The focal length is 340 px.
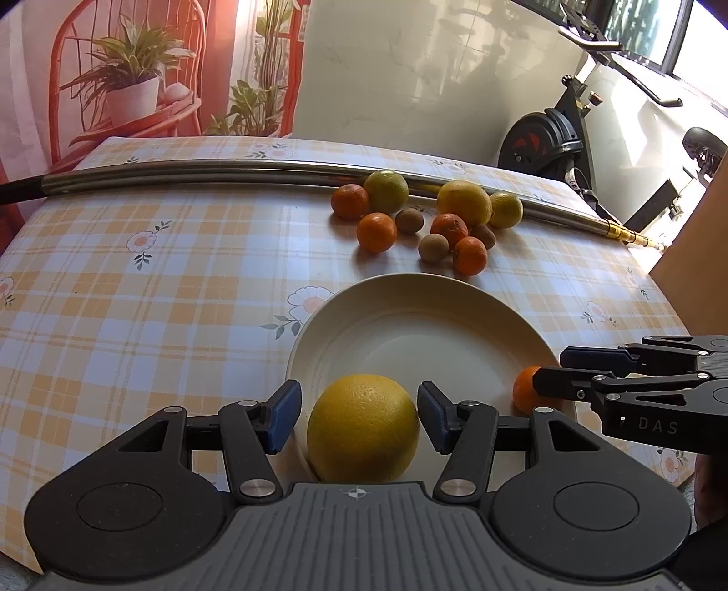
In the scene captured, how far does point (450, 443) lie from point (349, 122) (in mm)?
1480

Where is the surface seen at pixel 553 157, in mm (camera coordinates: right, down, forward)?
(721, -551, 1003)

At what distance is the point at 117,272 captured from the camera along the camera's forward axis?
0.235 m

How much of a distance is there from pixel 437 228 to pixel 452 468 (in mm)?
281

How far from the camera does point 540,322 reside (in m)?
0.289

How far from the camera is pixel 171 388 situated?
0.187 m

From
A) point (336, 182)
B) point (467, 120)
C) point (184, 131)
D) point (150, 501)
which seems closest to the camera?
point (150, 501)

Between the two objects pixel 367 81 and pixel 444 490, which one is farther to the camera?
pixel 367 81

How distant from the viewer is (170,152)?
1.271 feet

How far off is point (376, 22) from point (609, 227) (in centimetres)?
117.3

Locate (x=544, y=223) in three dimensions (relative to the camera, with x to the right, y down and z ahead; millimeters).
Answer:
(272, -123, 429)

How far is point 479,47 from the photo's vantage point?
1.077 meters

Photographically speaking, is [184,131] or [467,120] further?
[467,120]

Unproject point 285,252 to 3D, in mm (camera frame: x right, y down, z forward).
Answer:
(-61, -47, 286)

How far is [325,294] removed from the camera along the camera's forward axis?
0.263 meters

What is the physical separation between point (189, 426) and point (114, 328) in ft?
0.573

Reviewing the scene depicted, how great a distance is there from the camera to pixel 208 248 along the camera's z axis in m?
0.274

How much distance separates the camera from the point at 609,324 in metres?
0.309

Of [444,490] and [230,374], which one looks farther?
[230,374]

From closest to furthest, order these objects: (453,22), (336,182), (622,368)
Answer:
(622,368)
(336,182)
(453,22)

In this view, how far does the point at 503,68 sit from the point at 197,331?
5.375 feet

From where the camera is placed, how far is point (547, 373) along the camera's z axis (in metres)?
0.182

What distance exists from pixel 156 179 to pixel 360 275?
0.261 metres
